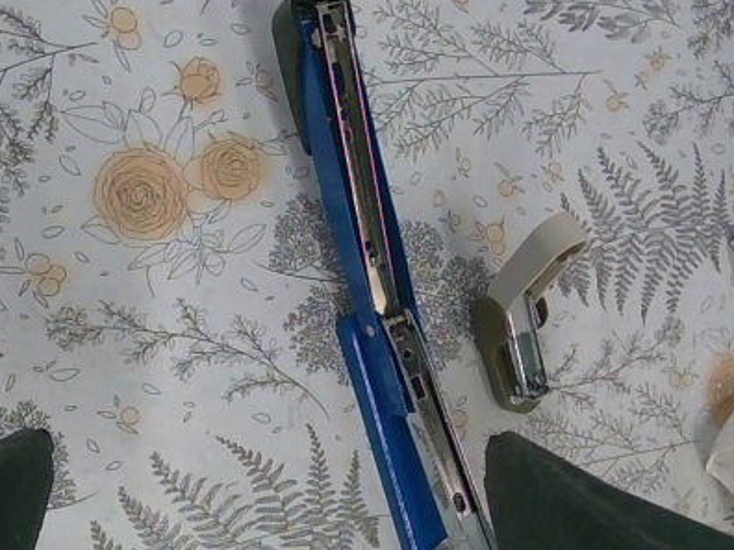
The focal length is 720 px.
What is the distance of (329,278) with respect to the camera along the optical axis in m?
0.335

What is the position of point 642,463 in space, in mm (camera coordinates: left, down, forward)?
(-156, 108, 420)

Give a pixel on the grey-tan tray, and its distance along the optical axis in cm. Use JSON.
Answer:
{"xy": [518, 315], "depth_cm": 35.6}

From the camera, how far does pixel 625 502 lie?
10.4 cm

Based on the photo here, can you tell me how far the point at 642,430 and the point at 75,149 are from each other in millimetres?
335

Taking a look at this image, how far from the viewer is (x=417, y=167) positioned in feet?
1.184

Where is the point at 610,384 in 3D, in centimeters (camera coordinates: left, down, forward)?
(-13.4, 6.1, 41.1)

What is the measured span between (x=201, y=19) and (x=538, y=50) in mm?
180

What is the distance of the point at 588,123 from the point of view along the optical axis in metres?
0.413

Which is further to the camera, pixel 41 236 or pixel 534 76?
pixel 534 76

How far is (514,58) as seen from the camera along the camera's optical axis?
0.392 meters

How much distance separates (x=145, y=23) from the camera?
0.994ft

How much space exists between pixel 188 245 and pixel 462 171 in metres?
0.145

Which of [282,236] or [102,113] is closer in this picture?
[102,113]

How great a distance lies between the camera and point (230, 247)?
0.314 metres

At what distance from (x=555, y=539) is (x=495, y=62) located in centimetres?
31.3

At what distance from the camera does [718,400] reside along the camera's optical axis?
45.0cm

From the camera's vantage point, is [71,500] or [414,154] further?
[414,154]
